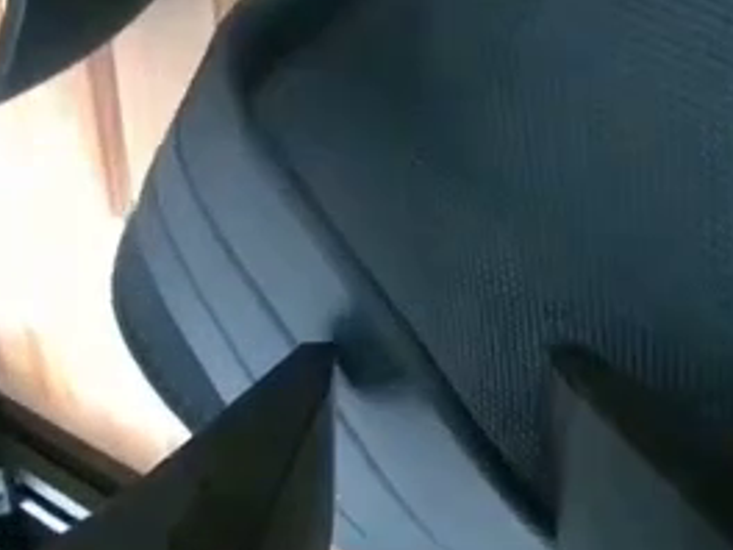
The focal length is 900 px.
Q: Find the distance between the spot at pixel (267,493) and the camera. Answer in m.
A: 0.068 m.
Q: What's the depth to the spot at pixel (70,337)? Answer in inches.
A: 11.2 in.
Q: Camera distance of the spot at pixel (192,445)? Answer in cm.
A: 7.6 cm.
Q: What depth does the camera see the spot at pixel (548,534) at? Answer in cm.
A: 11.3 cm.
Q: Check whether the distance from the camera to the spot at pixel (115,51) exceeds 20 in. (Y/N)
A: N.
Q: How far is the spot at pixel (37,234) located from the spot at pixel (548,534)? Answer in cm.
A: 20.8 cm.
